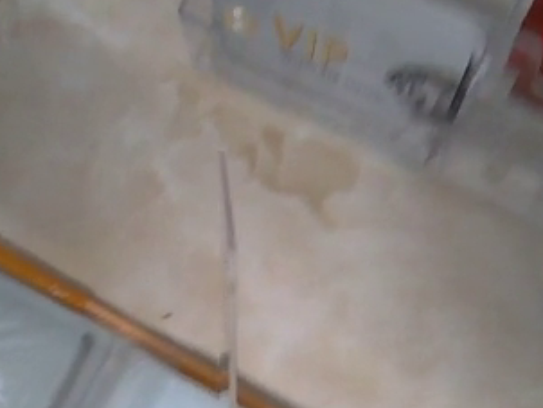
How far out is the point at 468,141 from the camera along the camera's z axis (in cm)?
24.3

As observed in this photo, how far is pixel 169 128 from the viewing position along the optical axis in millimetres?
267

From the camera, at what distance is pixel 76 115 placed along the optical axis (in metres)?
0.273

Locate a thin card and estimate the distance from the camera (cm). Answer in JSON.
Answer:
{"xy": [229, 311], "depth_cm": 24.9}

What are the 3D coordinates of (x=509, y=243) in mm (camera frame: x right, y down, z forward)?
(80, 14, 243)

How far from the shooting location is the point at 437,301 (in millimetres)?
241

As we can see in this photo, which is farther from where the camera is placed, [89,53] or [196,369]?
[89,53]

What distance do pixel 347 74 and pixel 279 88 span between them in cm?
3.0

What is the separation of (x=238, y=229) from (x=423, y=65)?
8.4cm

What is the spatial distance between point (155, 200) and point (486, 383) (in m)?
0.132

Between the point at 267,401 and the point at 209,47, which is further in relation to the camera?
the point at 209,47

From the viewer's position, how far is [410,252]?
0.246 metres

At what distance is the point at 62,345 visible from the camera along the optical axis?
0.800ft

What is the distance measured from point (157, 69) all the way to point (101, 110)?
0.026 metres

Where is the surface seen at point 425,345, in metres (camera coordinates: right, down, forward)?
(0.052, 0.048, 0.238)

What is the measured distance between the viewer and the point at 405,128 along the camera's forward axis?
0.786 feet

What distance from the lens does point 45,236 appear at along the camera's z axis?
0.866 ft

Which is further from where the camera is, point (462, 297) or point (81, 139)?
point (81, 139)
